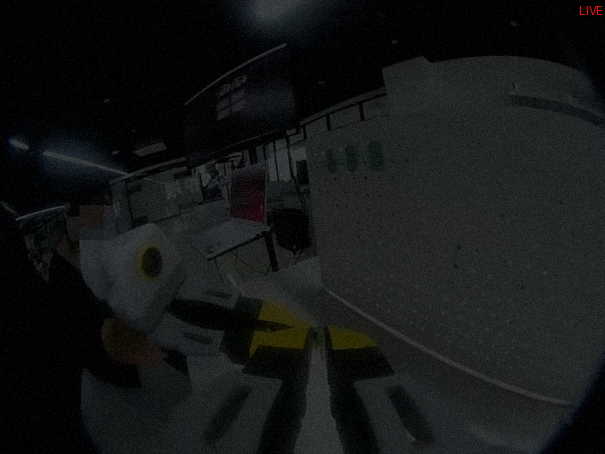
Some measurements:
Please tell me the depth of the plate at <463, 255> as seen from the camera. 19.4 cm
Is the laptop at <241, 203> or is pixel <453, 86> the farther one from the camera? Pixel <453, 86>
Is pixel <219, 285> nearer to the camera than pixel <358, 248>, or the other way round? Pixel <219, 285>
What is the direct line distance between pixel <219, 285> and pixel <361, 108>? 435.6 cm
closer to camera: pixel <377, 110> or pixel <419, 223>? Pixel <419, 223>
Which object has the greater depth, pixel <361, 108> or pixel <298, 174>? Pixel <361, 108>
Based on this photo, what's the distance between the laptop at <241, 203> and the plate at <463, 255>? 81.9 cm
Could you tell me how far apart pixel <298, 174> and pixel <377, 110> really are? 211.7 cm
